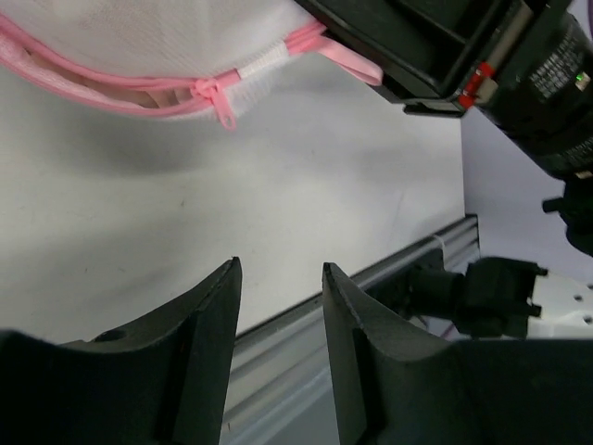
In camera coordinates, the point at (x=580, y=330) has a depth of 33cm.
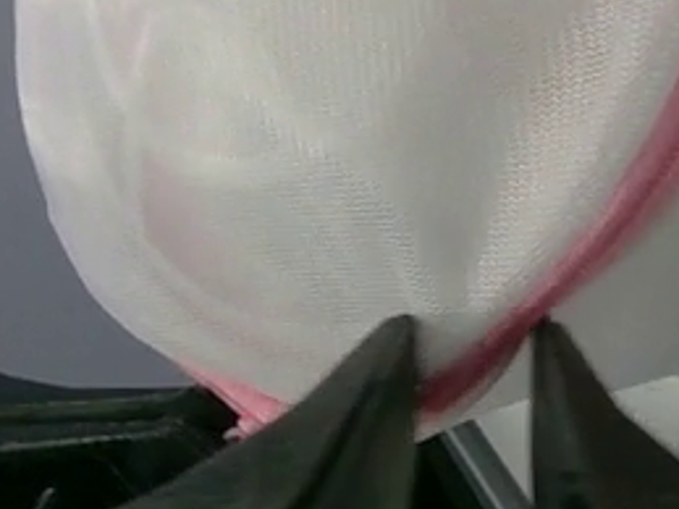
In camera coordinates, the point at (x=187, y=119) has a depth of 16cm.
